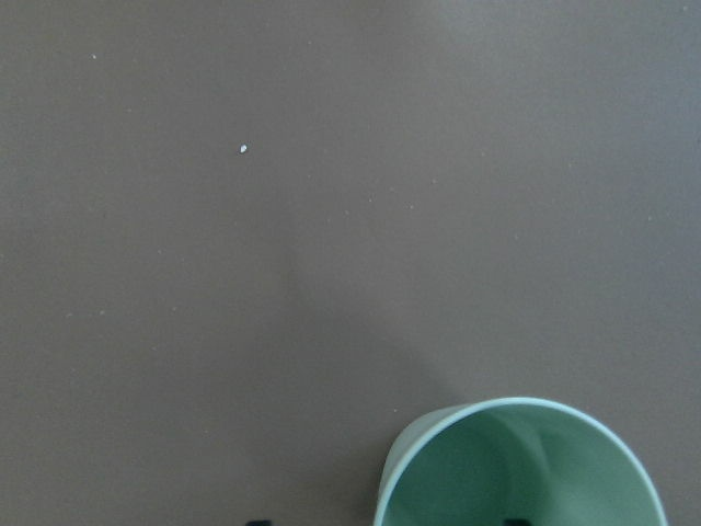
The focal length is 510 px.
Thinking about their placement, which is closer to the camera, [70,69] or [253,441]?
[253,441]

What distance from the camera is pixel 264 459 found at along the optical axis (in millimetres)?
238

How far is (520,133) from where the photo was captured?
28.0cm

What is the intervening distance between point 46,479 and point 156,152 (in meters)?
0.16

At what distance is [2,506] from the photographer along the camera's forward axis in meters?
0.23

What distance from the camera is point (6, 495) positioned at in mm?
228

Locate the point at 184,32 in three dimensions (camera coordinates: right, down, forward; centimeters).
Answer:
(-9.0, -12.6, 27.5)

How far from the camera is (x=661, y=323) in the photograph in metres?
0.27

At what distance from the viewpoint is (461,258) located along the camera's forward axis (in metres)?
0.26

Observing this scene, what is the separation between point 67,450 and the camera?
233mm

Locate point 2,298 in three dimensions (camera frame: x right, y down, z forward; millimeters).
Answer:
(-167, 16, 243)

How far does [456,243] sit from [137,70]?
19.1 centimetres

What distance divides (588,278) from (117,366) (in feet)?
0.79

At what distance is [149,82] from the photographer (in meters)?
0.27

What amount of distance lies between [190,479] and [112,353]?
69 mm

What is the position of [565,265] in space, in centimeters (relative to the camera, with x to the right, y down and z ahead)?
(11.3, 0.0, 26.8)

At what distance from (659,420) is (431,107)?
0.20 metres

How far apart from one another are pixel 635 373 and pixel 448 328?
3.93 inches

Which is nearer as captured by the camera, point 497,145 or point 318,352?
point 318,352

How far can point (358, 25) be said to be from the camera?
284mm

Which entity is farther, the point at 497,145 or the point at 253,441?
the point at 497,145
